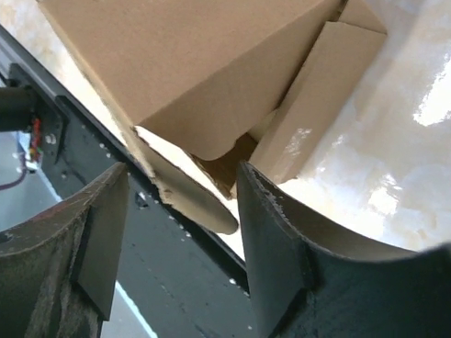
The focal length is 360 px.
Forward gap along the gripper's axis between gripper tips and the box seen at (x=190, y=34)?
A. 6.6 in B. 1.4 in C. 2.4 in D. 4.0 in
B
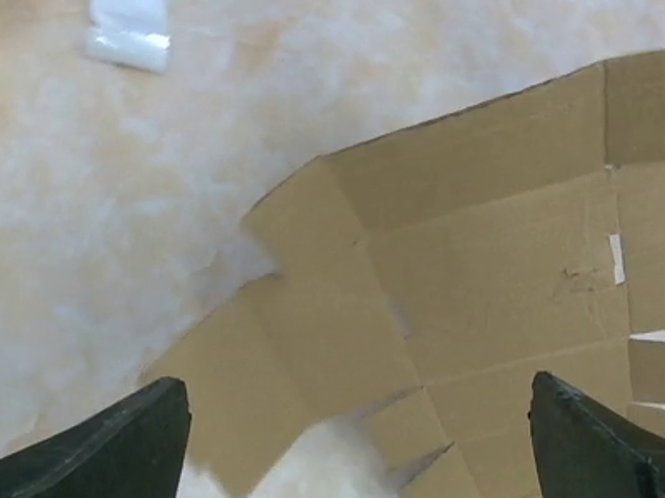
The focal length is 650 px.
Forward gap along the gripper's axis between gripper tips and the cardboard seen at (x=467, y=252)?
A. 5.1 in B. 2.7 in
A
